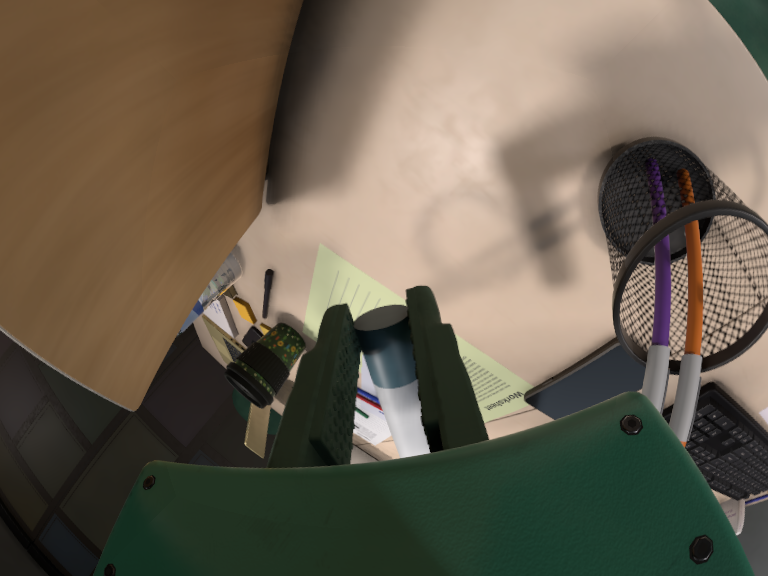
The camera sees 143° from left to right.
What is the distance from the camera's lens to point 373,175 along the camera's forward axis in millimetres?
228

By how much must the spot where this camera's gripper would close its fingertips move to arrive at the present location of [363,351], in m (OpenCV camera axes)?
(-0.008, 0.021, -0.017)

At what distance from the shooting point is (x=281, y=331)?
47.3cm

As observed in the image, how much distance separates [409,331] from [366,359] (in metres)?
0.02

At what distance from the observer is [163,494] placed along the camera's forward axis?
0.04 m

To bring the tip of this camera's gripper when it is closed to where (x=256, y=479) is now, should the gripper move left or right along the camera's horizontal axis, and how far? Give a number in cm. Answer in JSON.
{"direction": "left", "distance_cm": 2.2}

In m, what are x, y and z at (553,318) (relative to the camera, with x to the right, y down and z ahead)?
(0.140, 0.025, 0.227)

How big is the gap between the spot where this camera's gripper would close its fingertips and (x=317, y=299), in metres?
0.26

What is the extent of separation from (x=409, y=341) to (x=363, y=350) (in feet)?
0.07

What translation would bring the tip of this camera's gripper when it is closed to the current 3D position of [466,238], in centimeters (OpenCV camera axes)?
(6.3, -4.4, 7.8)

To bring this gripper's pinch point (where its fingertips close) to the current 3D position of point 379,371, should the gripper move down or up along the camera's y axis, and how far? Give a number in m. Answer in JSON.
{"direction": "down", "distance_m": 0.029}

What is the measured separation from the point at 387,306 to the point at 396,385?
0.04 metres

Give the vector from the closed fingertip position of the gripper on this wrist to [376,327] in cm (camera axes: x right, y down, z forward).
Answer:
(-0.2, 0.9, -2.5)

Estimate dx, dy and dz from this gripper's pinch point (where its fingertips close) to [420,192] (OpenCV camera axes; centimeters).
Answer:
(2.8, -7.7, 7.2)

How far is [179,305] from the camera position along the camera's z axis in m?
0.20

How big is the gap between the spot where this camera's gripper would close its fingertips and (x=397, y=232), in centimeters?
12.1

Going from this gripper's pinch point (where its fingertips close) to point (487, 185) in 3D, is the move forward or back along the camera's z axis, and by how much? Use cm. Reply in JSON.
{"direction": "forward", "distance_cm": 4.3}

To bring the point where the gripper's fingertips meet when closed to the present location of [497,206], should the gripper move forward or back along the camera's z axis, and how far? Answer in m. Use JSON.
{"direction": "forward", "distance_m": 0.049}

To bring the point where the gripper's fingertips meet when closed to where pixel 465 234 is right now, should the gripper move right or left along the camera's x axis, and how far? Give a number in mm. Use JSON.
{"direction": "right", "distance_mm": 62}

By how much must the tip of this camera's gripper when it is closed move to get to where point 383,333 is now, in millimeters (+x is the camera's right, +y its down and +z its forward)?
(1, 11, -27)
